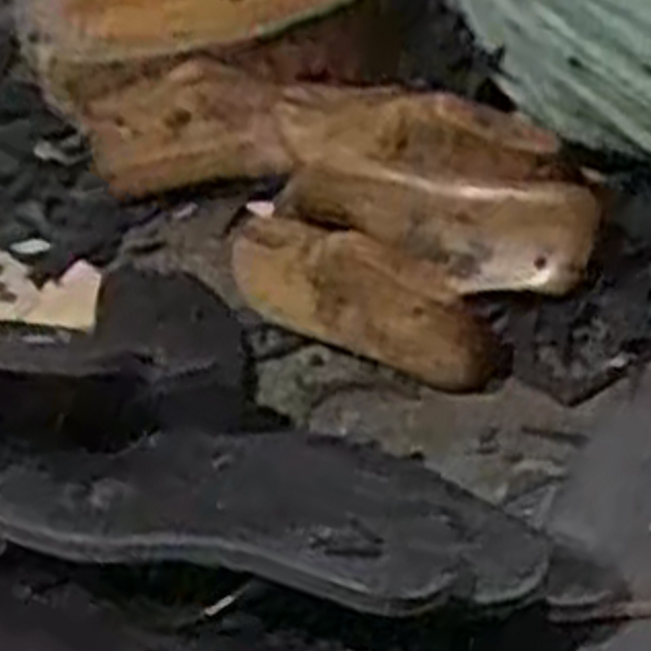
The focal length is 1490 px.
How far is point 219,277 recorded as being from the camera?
107.1 centimetres

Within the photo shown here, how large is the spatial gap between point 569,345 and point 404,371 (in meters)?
0.108

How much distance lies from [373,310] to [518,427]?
0.122 m

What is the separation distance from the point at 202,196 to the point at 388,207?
0.183 m

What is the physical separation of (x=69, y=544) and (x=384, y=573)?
0.152 metres

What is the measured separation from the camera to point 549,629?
0.747 metres

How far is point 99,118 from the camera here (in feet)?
3.697

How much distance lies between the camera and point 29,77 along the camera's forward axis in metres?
1.212

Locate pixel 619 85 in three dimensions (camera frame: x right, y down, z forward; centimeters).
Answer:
(19.0, -15.5, 95.5)

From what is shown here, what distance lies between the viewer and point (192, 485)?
751 mm

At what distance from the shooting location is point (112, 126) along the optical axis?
1.119 m

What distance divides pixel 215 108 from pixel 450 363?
0.890 ft

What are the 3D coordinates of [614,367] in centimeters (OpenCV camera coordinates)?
(18.2, 2.6, 92.3)

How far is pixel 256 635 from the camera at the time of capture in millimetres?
698

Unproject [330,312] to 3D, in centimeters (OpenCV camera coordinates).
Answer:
(0.4, -0.8, 96.3)

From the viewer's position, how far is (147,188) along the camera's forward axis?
1.118 meters

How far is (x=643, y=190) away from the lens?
100.8 centimetres

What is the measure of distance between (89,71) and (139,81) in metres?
0.052
